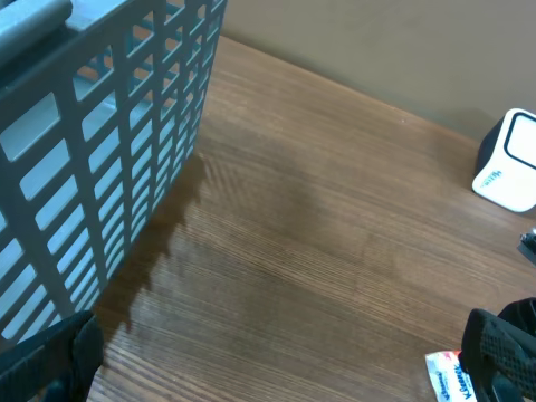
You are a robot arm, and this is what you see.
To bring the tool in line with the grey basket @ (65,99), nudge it left.
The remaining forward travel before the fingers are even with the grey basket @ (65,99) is 62 mm.
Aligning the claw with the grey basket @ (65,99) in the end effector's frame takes 78 mm left and 48 mm up.
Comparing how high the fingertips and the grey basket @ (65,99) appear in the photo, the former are lower.
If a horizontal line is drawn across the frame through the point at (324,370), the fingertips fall above it.
